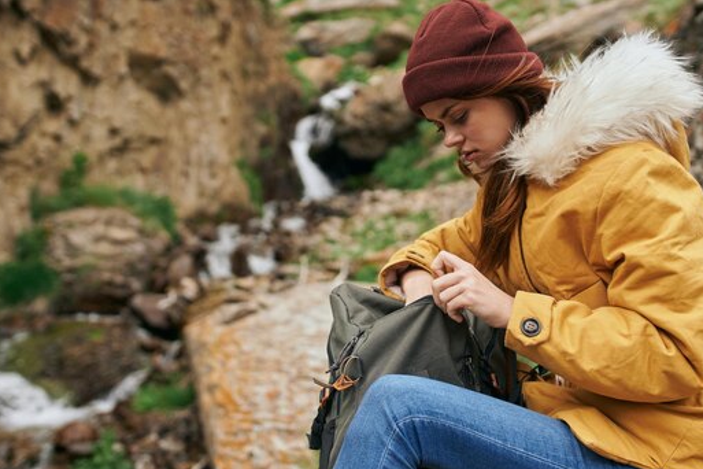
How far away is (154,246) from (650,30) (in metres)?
6.90

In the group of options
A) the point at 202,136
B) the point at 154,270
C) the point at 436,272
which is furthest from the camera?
the point at 202,136

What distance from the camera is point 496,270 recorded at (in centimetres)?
174

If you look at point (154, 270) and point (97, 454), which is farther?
point (154, 270)

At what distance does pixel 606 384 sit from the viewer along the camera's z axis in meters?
1.25

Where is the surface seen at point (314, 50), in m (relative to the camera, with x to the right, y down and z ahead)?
(-1.15, -5.77, 18.52)

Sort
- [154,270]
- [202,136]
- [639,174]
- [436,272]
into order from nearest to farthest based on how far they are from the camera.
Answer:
[639,174], [436,272], [154,270], [202,136]

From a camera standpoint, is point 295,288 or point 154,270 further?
point 154,270

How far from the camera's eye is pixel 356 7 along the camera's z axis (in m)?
21.0

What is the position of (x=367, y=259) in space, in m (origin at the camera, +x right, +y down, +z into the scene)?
(0.20, 0.30, 6.99)

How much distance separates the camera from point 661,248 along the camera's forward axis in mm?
1227

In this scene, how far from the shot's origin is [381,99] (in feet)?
41.8

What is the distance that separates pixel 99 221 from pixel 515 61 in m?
6.67

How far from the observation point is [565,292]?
1.47 meters

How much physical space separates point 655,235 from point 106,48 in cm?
806

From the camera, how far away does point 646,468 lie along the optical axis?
4.31 feet

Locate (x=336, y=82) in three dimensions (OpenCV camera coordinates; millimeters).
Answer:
(-391, -3986, 15569)

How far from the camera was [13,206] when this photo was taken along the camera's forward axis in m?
6.61

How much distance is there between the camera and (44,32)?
700cm

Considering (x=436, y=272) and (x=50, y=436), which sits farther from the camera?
(x=50, y=436)

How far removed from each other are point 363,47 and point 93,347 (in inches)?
560

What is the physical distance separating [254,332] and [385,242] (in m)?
3.25

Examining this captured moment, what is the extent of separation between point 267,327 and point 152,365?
1.32m
